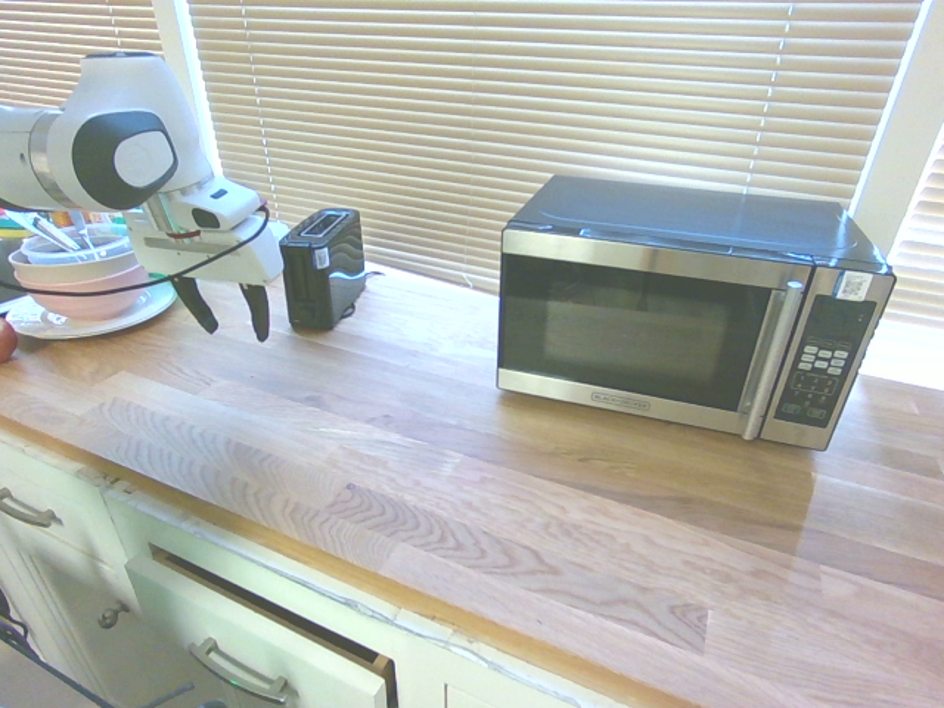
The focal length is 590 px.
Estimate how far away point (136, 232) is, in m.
0.707
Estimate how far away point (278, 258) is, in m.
0.690
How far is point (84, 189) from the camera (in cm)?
52.5
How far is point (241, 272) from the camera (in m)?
0.685
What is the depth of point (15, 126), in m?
0.527
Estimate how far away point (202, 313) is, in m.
0.775
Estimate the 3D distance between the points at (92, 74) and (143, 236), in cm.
20.7
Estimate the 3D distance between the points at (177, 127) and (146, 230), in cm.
15.6
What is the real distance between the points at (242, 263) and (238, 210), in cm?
6.5
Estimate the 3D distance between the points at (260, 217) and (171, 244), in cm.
12.3
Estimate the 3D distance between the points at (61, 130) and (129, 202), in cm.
7.5
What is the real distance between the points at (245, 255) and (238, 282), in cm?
5.6
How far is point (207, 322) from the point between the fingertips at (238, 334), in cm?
4.4
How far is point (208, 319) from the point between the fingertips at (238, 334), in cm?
4.4
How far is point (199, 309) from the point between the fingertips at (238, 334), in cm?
5.7
